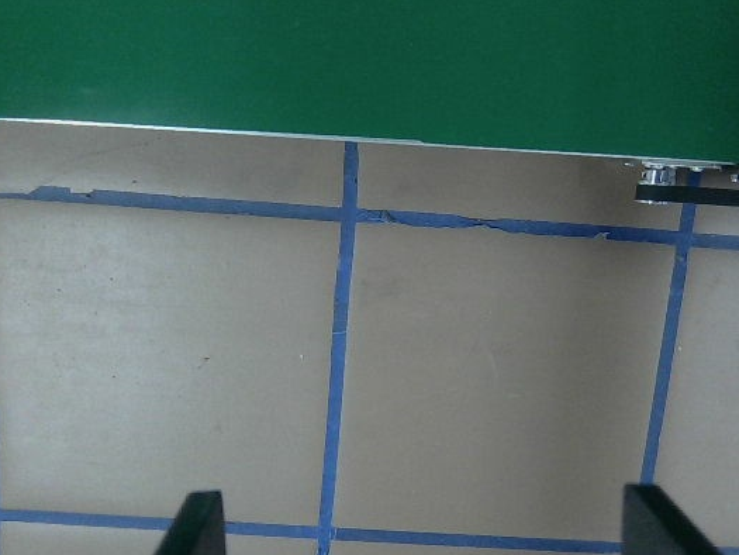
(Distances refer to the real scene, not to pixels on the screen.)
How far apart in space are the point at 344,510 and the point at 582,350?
21.4 cm

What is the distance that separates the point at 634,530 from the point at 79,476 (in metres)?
0.447

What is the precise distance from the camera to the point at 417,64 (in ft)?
1.200

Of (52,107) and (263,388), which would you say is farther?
(263,388)

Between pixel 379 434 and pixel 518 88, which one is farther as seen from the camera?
pixel 379 434

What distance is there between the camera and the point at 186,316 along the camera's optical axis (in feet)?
1.519

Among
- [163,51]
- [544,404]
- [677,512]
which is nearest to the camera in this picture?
[677,512]

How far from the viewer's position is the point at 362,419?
0.482 m

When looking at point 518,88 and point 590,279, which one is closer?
point 518,88

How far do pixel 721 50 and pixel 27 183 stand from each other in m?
0.444

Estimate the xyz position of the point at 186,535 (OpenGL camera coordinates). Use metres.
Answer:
(-0.035, -0.049, -0.125)

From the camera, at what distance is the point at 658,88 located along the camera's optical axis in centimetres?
37.1

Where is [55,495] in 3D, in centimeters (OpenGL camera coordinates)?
(-23.2, -16.1, -48.5)

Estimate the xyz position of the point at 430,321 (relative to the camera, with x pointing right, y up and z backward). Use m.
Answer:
(0.043, -0.032, -0.469)

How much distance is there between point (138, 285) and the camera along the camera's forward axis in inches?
18.02

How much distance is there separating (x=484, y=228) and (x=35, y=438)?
35.7 cm

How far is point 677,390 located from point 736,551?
0.146m

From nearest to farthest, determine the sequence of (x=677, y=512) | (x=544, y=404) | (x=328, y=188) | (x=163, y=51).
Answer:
1. (x=677, y=512)
2. (x=163, y=51)
3. (x=328, y=188)
4. (x=544, y=404)

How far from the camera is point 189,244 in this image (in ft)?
1.487

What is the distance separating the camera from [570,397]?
48.3cm

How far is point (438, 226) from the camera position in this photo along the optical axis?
0.455 m

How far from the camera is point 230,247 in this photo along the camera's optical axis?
17.89 inches

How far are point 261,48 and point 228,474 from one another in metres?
0.304
